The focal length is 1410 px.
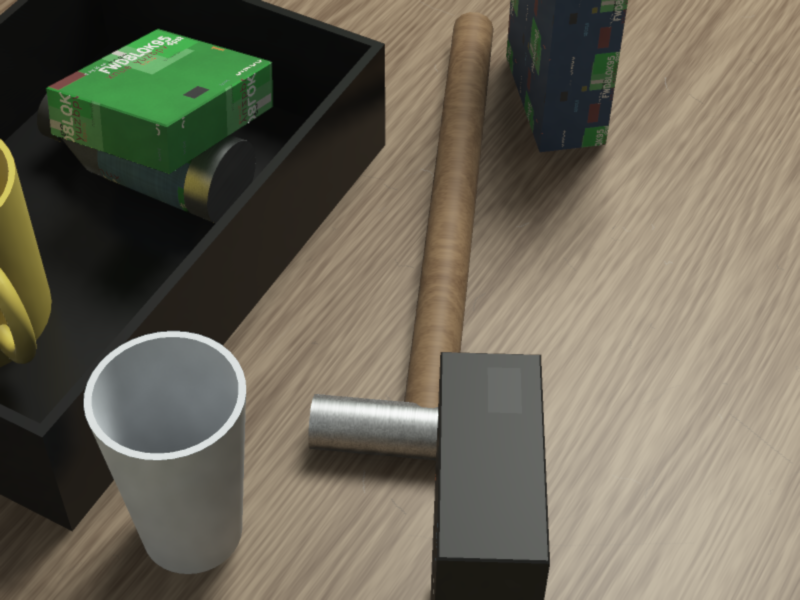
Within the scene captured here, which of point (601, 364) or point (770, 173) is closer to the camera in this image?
point (601, 364)

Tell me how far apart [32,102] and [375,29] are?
21.9 cm

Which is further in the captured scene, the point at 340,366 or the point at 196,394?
the point at 340,366

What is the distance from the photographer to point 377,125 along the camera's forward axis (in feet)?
2.65

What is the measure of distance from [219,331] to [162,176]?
3.86 inches

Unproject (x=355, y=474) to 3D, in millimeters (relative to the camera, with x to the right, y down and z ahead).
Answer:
(-21, 84, 677)

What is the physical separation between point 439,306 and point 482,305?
4.2cm

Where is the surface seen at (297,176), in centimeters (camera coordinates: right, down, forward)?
(-5.3, -6.4, 73.4)

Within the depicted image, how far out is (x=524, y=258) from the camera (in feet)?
2.52

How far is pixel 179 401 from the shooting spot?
2.048 feet

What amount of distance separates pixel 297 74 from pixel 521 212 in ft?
0.50

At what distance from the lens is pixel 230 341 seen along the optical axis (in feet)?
2.40

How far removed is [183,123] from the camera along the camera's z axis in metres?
0.71

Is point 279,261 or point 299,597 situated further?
point 279,261

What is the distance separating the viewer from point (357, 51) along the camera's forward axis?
0.78 metres

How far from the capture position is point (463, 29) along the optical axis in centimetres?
86.1

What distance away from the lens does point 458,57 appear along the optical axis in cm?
84.5
